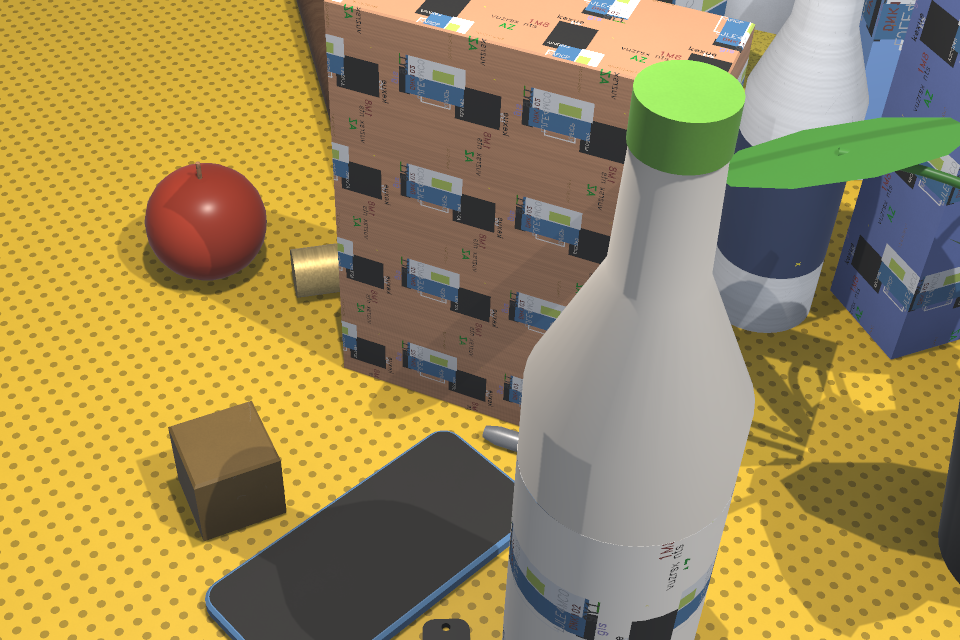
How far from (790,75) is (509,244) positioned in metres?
0.161

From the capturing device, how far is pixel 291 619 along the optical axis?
0.565m

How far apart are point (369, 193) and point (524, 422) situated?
0.203m

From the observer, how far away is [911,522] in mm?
625

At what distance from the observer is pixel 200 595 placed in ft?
1.909

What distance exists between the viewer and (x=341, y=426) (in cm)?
65.7

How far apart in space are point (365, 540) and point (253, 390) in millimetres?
119

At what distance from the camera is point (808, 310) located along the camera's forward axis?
725mm

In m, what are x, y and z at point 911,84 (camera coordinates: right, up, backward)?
(0.210, 0.115, -0.633)

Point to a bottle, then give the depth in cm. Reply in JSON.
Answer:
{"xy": [637, 393], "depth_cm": 39.1}

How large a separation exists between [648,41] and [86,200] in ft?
1.318

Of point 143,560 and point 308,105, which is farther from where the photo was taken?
point 308,105

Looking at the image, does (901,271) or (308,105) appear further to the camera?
(308,105)

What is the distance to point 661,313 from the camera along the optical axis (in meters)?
0.381

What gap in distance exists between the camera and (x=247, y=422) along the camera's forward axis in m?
0.603

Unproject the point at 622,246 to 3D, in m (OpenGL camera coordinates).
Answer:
(0.041, 0.021, -0.375)

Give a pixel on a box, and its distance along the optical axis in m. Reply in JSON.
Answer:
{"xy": [484, 172], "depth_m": 0.561}

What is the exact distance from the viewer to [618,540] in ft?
1.388

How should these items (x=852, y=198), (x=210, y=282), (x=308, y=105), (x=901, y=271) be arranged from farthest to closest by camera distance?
(x=308, y=105) > (x=852, y=198) > (x=210, y=282) > (x=901, y=271)
